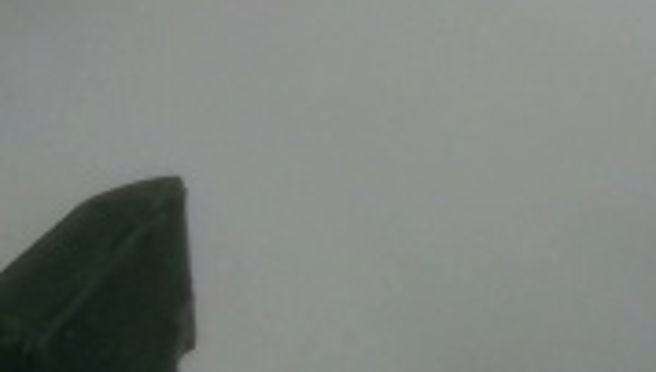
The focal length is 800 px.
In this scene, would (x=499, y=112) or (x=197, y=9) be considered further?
(x=197, y=9)

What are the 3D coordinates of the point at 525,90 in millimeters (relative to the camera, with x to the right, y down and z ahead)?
(69, -33, 273)

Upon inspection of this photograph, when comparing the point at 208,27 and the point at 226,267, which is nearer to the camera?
the point at 226,267

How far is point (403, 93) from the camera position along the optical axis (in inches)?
11.05

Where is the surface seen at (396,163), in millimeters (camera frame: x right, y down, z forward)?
(23, -7, 259)

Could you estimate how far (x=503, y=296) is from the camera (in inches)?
8.66

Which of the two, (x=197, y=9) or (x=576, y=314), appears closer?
(x=576, y=314)

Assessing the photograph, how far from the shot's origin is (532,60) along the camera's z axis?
28.2cm

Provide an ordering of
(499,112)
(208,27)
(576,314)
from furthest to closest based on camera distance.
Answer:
(208,27) → (499,112) → (576,314)

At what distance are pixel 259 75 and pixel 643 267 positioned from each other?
0.500 feet

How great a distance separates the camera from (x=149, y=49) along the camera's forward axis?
319 mm

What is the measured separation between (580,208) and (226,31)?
15.8cm

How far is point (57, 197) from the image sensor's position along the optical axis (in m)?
0.272

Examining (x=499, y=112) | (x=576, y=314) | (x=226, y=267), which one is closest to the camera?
(x=576, y=314)

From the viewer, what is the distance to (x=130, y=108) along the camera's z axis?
29.7 centimetres

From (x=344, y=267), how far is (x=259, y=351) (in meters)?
0.034

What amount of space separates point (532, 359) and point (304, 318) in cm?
6.4

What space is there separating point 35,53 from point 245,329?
0.540 ft

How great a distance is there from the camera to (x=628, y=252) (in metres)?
0.222

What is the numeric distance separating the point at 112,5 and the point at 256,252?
0.153m

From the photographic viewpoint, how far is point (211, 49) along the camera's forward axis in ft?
1.028

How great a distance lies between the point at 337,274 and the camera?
9.23 inches

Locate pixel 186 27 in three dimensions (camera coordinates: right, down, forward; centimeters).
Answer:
(-5.5, -6.3, 32.5)
